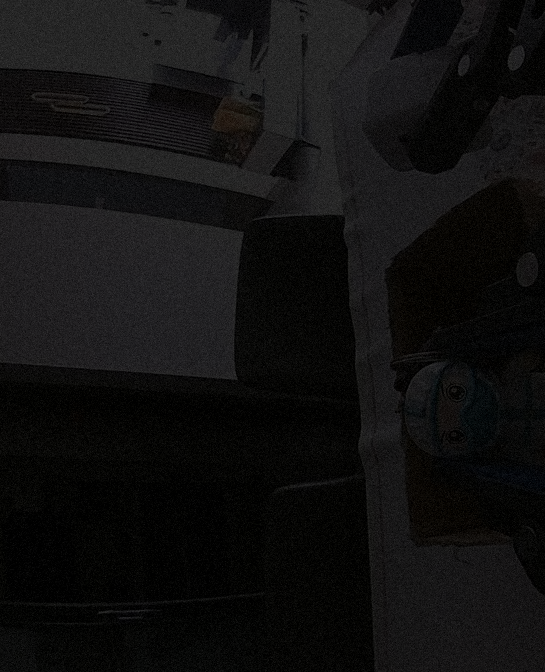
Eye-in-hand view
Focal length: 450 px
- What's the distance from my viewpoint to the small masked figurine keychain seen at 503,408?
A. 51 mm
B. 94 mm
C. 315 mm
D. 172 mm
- B. 94 mm
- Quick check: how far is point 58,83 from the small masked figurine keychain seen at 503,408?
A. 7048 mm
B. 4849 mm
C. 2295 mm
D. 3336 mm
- D. 3336 mm
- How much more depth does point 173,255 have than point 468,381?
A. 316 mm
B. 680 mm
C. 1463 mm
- C. 1463 mm
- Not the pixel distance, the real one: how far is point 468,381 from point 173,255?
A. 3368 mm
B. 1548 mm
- B. 1548 mm
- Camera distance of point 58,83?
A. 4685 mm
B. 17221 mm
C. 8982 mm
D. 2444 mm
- D. 2444 mm
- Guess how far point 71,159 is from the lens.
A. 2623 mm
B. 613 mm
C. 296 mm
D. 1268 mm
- A. 2623 mm
